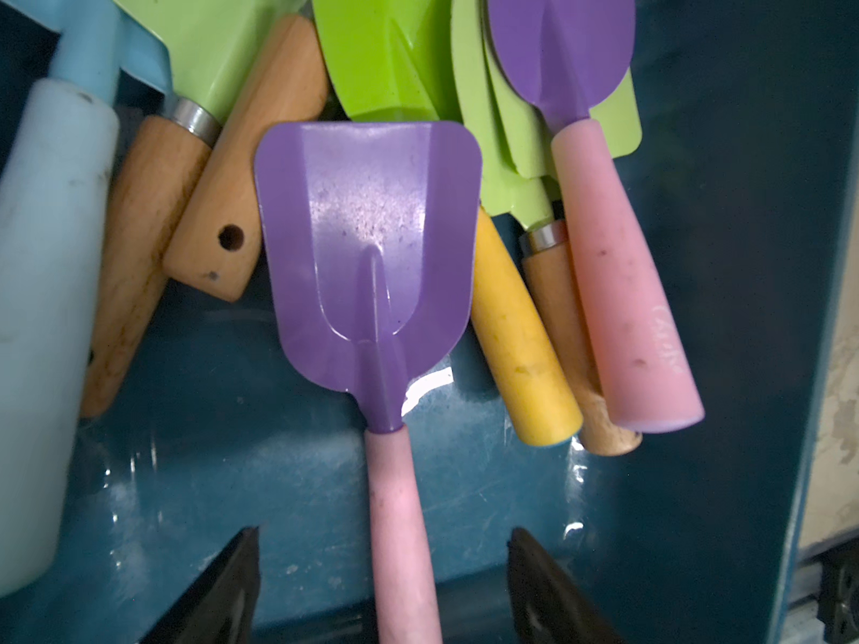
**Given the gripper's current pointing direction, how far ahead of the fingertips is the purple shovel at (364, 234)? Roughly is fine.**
Approximately 2 inches.

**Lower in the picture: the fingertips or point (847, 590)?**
Point (847, 590) is lower in the picture.

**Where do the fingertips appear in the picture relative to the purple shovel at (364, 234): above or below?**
In the picture, the fingertips are below the purple shovel at (364, 234).

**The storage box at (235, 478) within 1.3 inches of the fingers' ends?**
No.

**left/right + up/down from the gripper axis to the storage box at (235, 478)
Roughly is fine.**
Left 2 inches, down 1 inch.

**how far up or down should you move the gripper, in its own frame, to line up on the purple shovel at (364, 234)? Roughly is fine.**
Up 2 inches.

